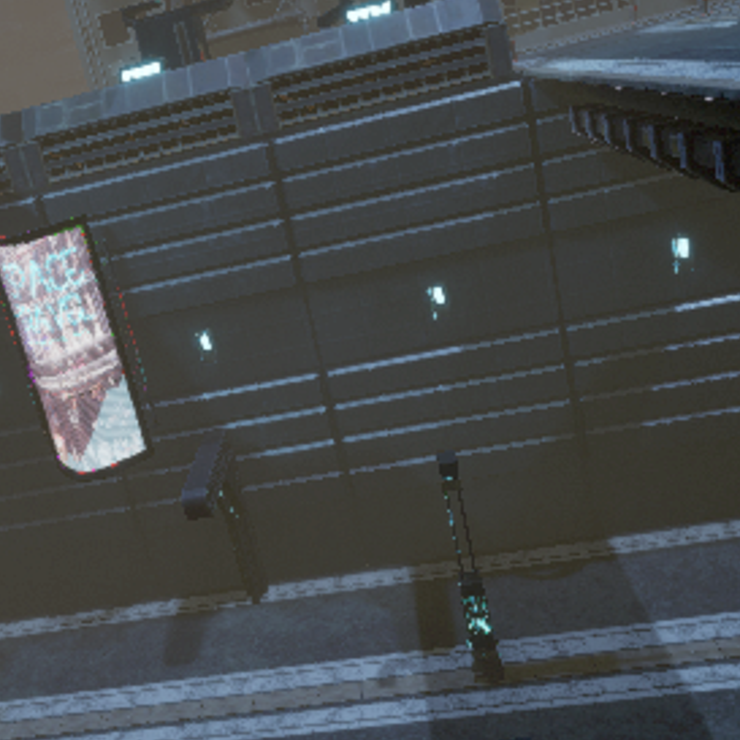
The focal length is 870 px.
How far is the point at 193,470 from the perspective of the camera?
20594 millimetres

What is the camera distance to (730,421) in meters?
23.0

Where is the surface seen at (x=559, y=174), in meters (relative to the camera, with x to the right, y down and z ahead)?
(4.22, -4.59, 20.80)

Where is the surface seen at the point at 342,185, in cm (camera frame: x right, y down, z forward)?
(-76, -446, 2070)

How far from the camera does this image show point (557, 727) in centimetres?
1837

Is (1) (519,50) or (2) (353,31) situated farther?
(1) (519,50)

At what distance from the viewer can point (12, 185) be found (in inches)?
816

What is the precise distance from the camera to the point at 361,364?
73.5ft

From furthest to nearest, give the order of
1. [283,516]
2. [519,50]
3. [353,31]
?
1. [519,50]
2. [283,516]
3. [353,31]

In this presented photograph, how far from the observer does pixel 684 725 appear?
18.0 metres

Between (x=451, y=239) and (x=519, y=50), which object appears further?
(x=519, y=50)

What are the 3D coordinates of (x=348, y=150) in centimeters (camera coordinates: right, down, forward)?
(-62, -524, 2043)

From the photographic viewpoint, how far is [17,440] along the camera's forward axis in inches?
897

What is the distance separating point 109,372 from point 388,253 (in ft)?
26.2

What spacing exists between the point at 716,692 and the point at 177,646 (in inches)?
487

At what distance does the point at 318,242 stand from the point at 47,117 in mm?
7542

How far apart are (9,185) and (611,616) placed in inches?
703

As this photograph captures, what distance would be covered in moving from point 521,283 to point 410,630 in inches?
348

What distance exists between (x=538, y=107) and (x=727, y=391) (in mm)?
8404

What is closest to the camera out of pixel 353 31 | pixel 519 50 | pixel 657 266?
pixel 353 31

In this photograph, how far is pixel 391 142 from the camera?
20.4 meters

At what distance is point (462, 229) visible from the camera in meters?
21.2
